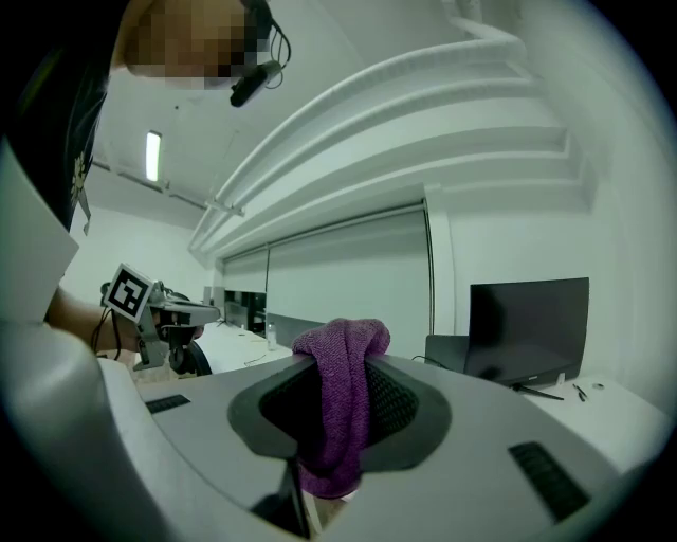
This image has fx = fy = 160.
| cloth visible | Y |
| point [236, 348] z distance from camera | 1.0 m |
